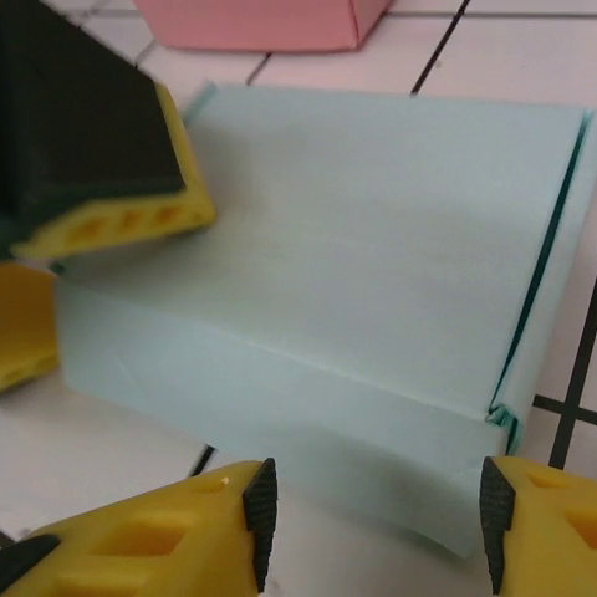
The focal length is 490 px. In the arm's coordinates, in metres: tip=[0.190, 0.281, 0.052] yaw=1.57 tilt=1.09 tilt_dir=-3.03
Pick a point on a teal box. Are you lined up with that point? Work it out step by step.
Teal box: at (348, 332)
Going straight down, the gripper lands at: (407, 521)
Gap right in the image ≈ -0.007 m
Gap up in the image ≈ 0.038 m
Image right, in the arm's axes = (cos(yaw), sin(yaw)) = (cos(1.57), sin(1.57)) = (0.001, 1.000)
Image up, in the arm's axes = (-sin(yaw), cos(yaw)) = (-1.000, 0.001)
Move = gap right × image right + gap up × image up = -0.007 × (0.001, 1.000) + 0.038 × (-1.000, 0.001) = (-0.038, -0.007) m
New position = tip + move = (0.190, 0.281) + (-0.038, -0.007) = (0.152, 0.274) m
Distance to move = √((-0.038)² + (-0.007)²) = 0.039 m
Lined up (within 0.02 m)? 0.039 ≥ 0.02, so no
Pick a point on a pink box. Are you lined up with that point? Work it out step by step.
Pink box: at (246, 25)
Going straight down, the gripper lands at: (407, 521)
Gap right in the image ≈ -0.072 m
Gap up in the image ≈ 0.259 m
Image right, in the arm's axes = (cos(yaw), sin(yaw)) = (cos(1.57), sin(1.57)) = (0.001, 1.000)
Image up, in the arm's axes = (-sin(yaw), cos(yaw)) = (-1.000, 0.001)
Move = gap right × image right + gap up × image up = -0.072 × (0.001, 1.000) + 0.259 × (-1.000, 0.001) = (-0.259, -0.072) m
New position = tip + move = (0.190, 0.281) + (-0.259, -0.072) = (-0.069, 0.209) m
Distance to move = √((-0.259)² + (-0.072)²) = 0.269 m
Lined up (within 0.02 m)? 0.269 ≥ 0.02, so no
